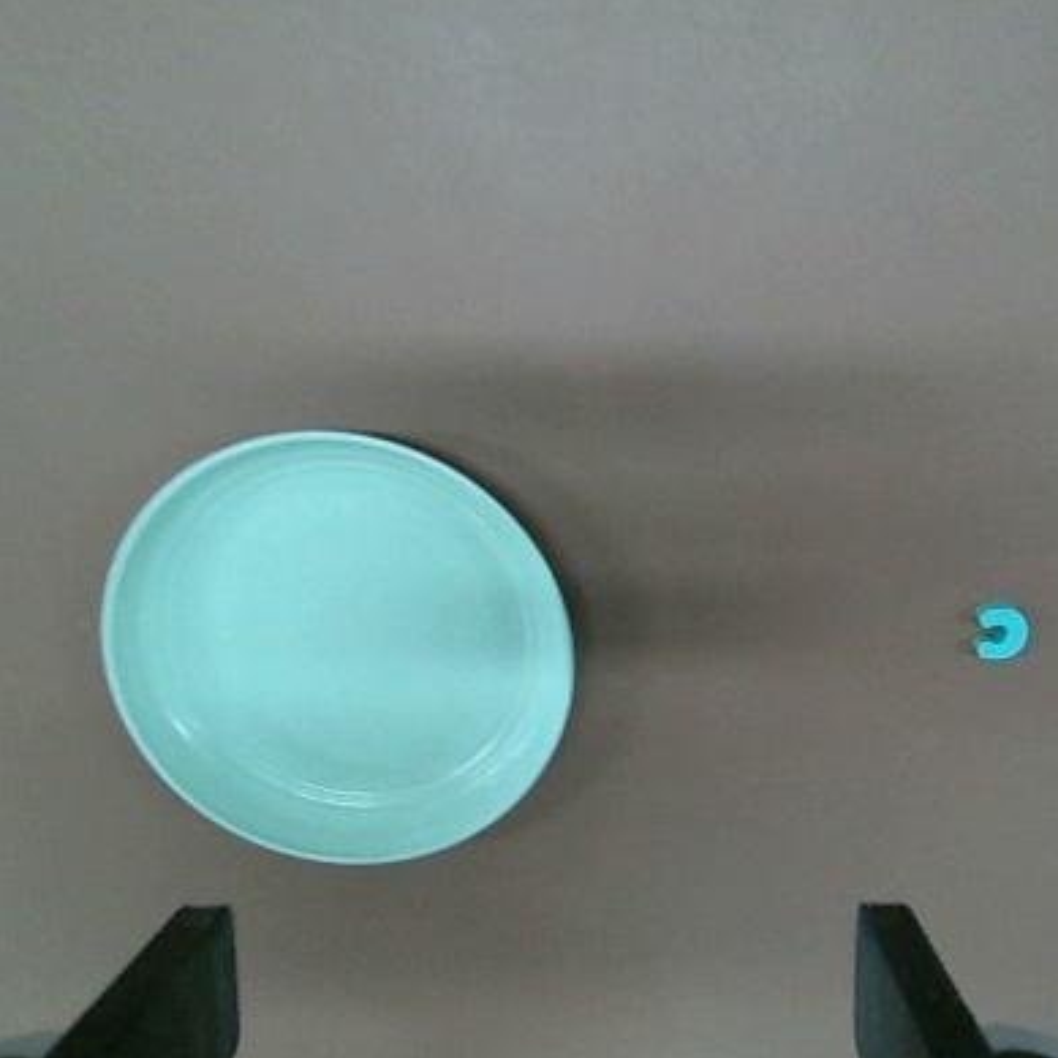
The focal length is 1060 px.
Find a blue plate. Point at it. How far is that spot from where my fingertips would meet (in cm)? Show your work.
Where the fingertips would meet: at (548, 927), depth ≈ 16.4 cm
Blue plate: at (338, 626), depth ≈ 46.2 cm
Forward = object depth − fingertip depth = 46.2 − 16.4 = 29.8 cm
Right of the fingertips ≈ -11.1 cm
Down from the fingertips ≈ -1.9 cm
Distance = √(forward² + right² + down²) = √(29.8² + (-11.1)² + (-1.9)²) = 31.9 cm
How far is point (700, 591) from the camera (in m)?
0.461
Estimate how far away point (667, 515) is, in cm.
45.1
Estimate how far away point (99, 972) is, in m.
0.522
